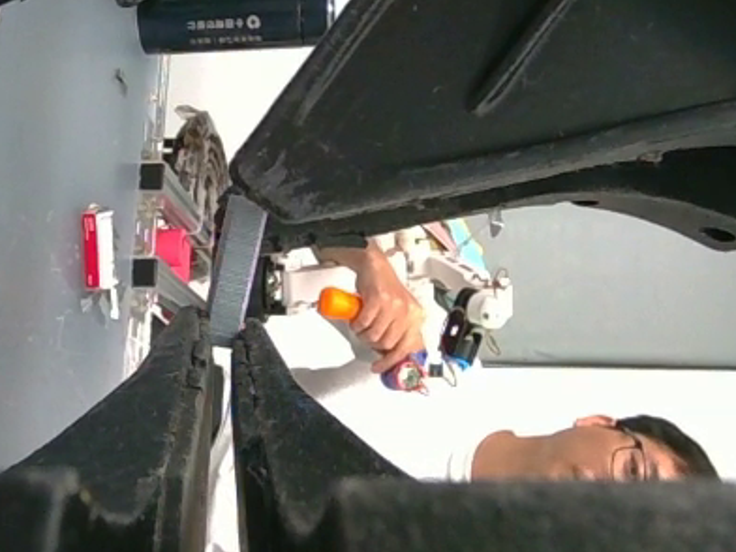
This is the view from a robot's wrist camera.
Find which of the surface at [72, 462] and the surface at [290, 44] lies farther from the camera.
A: the surface at [290, 44]
B: the surface at [72, 462]
A

From this vantage point, how far off is the surface at [720, 151]?
A: 7.2 inches
B: 10.9 inches
C: 4.7 inches
D: 16.5 inches
A

How far back from the surface at [100, 455] is the surface at [596, 464] along the optical axis?
A: 19.7 inches
B: 32.6 inches
B

Relative to the surface at [526, 89], how far back does the surface at [107, 199] sit?
A: 24.8 inches
B: 13.3 inches
A

